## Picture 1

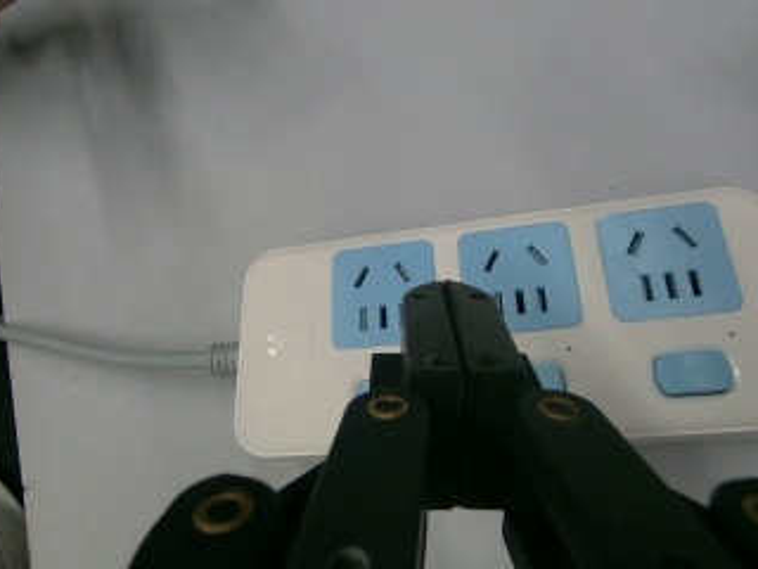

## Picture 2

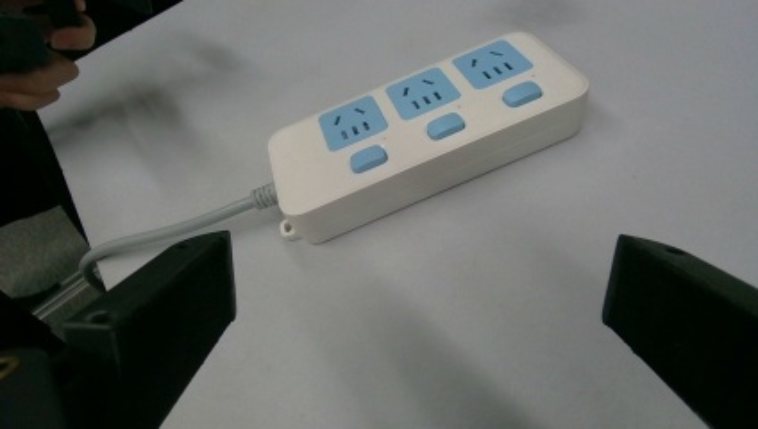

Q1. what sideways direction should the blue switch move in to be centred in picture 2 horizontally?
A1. left

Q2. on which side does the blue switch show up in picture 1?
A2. right

